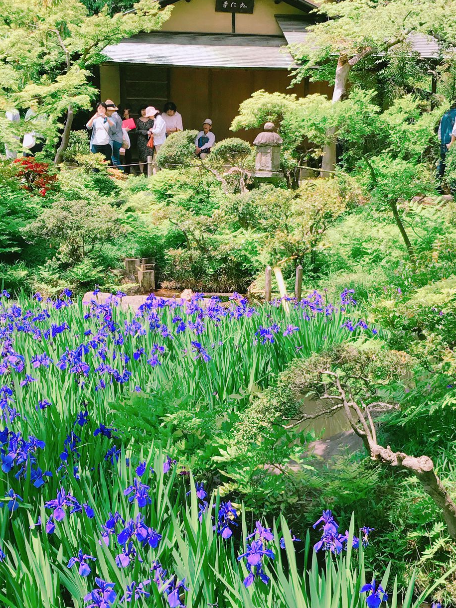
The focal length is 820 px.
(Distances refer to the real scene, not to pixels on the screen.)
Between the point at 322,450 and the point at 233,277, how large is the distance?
16.3ft

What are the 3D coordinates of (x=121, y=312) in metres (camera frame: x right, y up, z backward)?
(-0.75, -0.06, -5.82)

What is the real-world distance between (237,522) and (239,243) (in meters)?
5.45

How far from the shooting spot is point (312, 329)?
211 inches

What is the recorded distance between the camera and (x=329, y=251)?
330 inches

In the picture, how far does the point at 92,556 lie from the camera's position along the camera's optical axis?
262cm

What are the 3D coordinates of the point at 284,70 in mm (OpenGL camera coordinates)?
(1296, 5315, -18780)

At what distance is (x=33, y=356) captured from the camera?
4.64m

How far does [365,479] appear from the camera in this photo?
3756 mm

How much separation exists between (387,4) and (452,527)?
10303mm

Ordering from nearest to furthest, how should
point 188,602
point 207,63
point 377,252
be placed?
point 188,602, point 377,252, point 207,63

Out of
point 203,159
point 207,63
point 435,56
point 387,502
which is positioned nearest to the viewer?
point 387,502

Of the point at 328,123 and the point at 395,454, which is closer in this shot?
the point at 395,454

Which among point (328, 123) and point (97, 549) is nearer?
point (97, 549)

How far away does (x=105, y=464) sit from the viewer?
363 centimetres

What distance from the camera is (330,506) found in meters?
3.65

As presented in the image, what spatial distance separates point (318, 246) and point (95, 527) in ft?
18.9

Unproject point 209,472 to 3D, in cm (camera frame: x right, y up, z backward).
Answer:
(-9, -82, -399)

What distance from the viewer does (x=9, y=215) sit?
10.6 metres

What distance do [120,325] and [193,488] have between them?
2.43 meters

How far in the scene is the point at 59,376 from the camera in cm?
421

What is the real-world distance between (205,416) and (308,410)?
1.88 m

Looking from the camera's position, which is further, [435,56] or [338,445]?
[435,56]
